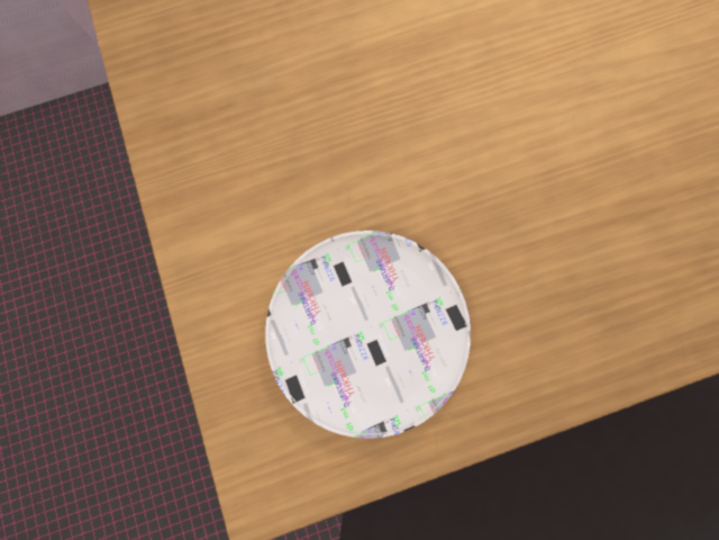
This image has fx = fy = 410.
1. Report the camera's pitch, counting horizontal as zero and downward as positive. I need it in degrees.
Roughly 80°.
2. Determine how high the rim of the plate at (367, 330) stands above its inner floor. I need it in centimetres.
Roughly 1.4 centimetres.
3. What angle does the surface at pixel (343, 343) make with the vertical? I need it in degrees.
Roughly 90°.
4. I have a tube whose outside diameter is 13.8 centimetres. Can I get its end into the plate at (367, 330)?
Yes.
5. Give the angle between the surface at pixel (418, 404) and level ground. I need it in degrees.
Roughly 21°.
